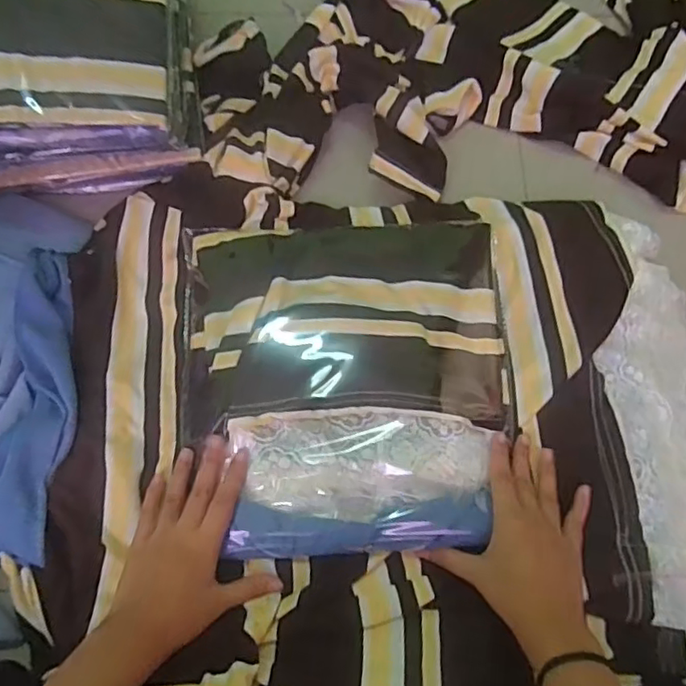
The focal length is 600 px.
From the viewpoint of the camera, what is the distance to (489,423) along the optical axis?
0.489 m

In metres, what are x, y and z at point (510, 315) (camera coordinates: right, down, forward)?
(0.146, -0.024, 0.524)

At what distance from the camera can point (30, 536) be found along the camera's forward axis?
1.441 ft

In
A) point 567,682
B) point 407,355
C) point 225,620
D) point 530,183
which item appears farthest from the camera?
point 530,183

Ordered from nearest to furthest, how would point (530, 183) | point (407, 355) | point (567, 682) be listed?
point (567, 682) < point (407, 355) < point (530, 183)

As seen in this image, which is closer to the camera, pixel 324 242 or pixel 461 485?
pixel 461 485

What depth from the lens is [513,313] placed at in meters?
0.524

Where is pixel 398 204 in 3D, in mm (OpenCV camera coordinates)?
(53, -130, 570)

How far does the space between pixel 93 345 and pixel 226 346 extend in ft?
0.365

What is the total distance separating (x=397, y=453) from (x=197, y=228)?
0.870ft

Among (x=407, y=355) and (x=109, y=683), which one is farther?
(x=407, y=355)

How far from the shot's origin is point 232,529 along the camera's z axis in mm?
450

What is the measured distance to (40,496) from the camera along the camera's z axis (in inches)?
17.49

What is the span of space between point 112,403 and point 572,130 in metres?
0.495

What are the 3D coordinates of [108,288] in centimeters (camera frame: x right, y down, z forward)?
(-20.1, -4.7, 51.8)

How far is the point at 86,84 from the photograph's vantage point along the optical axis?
474mm

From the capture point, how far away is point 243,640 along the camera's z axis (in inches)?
16.74

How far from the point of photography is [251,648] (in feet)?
1.388

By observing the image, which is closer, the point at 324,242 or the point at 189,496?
the point at 189,496

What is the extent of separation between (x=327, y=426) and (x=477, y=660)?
0.199m

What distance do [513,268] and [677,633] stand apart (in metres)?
0.303

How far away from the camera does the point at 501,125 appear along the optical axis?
0.610 metres

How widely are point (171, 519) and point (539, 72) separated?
1.719 feet
